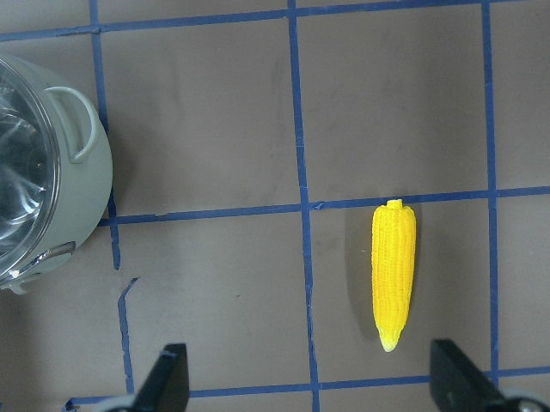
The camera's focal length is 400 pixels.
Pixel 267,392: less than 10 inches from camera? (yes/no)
No
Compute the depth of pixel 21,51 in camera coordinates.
19.3 inches
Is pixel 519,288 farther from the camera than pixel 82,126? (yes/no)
Yes
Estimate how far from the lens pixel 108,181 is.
18.1 inches
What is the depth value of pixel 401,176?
19.6 inches
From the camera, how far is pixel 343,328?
20.3 inches
